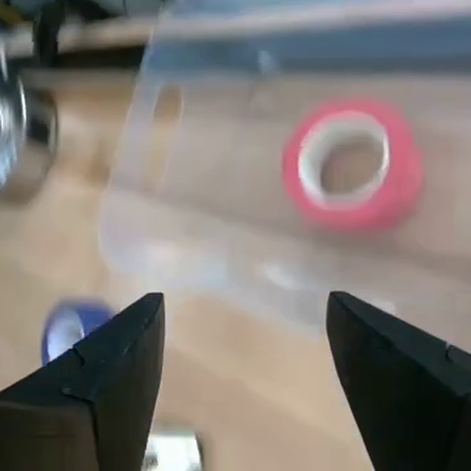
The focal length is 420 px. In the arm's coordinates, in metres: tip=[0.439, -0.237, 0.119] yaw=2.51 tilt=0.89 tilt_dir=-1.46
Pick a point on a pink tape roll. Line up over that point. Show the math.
Pink tape roll: at (351, 164)
Going straight down, the gripper lands at: (396, 324)
Gap right in the image ≈ -0.007 m
Gap up in the image ≈ 0.076 m
Image right, in the arm's axes = (cos(yaw), sin(yaw)) = (cos(2.51), sin(2.51)) = (-0.807, 0.590)
Image up, in the arm's axes = (-sin(yaw), cos(yaw)) = (-0.590, -0.807)
Move = gap right × image right + gap up × image up = -0.007 × (-0.807, 0.590) + 0.076 × (-0.590, -0.807) = (-0.039, -0.065) m
Target = tip + move = (0.439, -0.237) + (-0.039, -0.065) = (0.400, -0.302) m
Distance to move = √((-0.039)² + (-0.065)²) = 0.076 m
Already lined up (within 0.02 m)? 0.076 ≥ 0.02, so no
